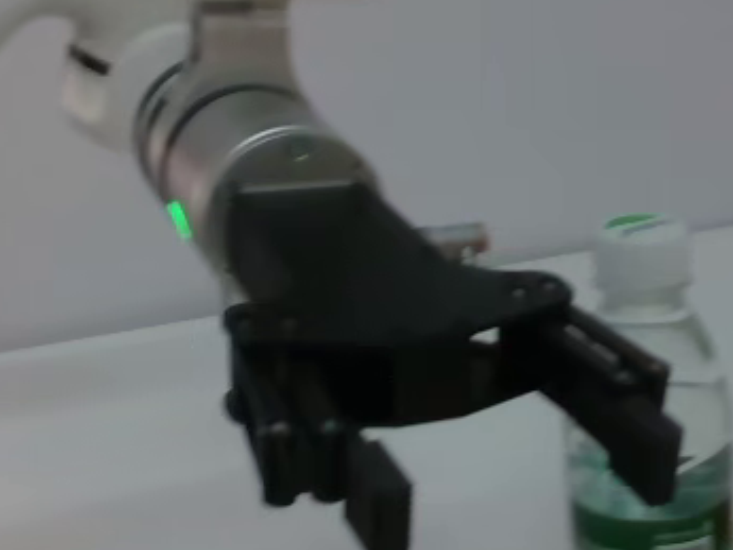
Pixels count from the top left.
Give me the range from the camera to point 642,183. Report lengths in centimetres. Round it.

about 93 centimetres

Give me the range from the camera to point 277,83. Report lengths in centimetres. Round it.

about 42 centimetres

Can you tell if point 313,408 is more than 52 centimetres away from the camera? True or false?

false

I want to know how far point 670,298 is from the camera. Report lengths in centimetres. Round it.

about 41 centimetres

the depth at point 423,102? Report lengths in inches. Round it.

about 34 inches

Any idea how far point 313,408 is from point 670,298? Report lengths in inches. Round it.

about 6 inches

